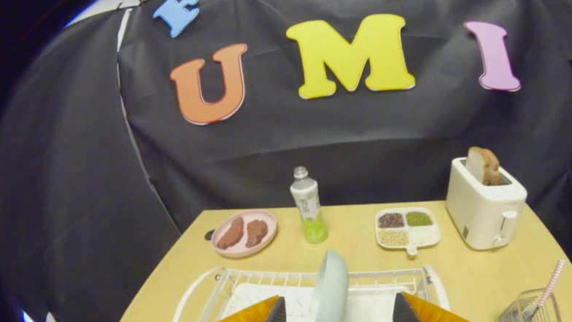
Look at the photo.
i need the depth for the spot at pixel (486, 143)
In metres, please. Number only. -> 0.569
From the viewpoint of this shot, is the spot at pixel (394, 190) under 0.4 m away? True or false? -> false
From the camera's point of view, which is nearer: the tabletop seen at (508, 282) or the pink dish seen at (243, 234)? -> tabletop
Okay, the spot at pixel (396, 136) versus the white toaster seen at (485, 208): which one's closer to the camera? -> white toaster seen at (485, 208)
